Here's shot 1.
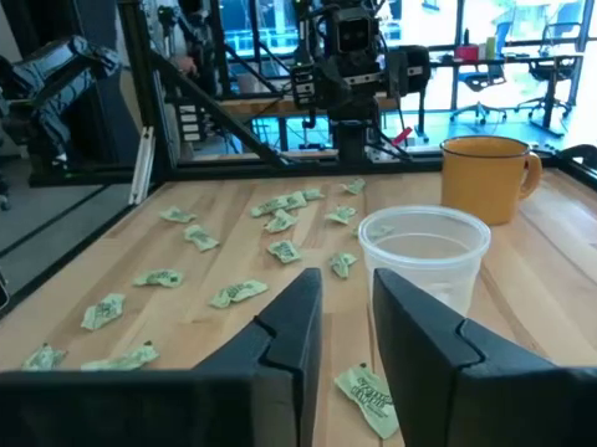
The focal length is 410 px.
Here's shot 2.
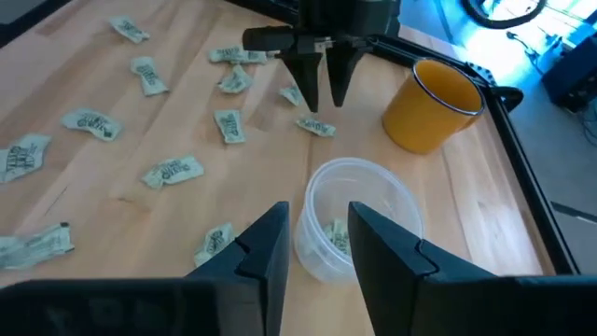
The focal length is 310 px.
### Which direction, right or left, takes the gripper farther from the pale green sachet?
right

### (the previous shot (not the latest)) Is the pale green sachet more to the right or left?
left

